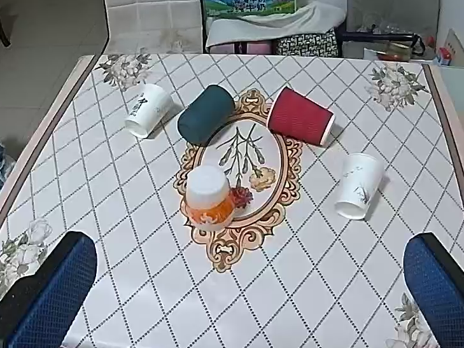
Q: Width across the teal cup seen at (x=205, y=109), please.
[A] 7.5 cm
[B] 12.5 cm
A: [A]
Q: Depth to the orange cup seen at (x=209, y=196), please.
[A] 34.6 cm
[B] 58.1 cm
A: [B]
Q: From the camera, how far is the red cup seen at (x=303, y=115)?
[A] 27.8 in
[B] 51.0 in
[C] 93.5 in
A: [A]
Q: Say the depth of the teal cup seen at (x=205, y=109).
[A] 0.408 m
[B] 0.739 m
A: [B]
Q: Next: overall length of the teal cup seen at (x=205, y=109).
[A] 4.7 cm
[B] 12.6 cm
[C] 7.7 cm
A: [B]
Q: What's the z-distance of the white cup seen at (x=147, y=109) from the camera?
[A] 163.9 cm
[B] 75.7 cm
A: [B]
